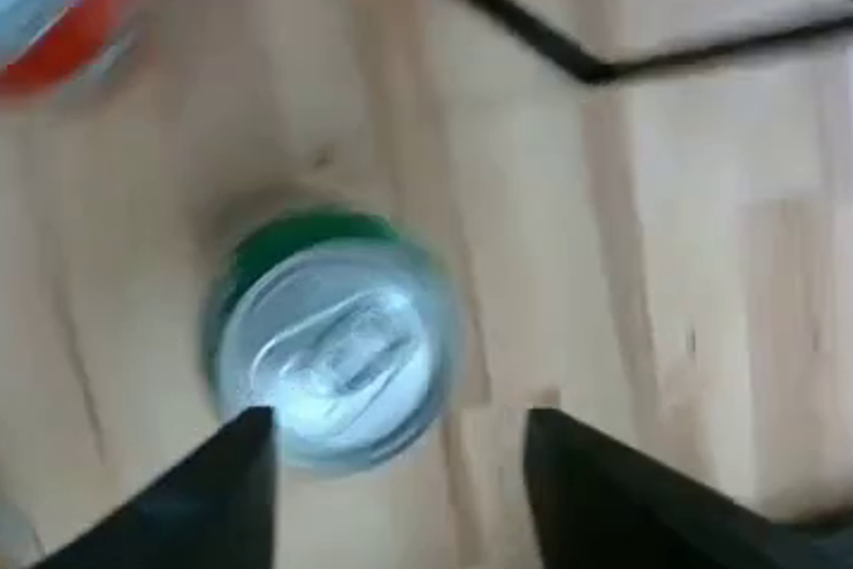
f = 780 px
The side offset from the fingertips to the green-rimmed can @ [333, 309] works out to 14 mm to the left.
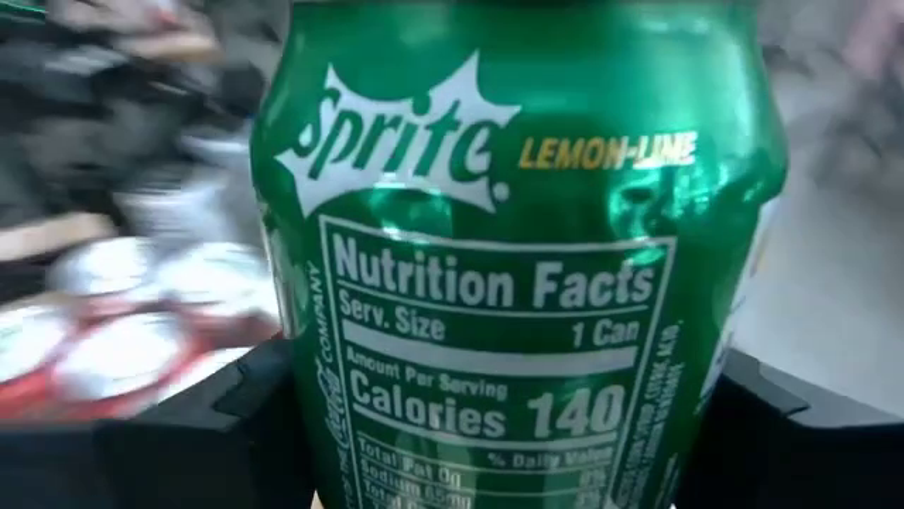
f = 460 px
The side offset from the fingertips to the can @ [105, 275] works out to 226 mm to the left.
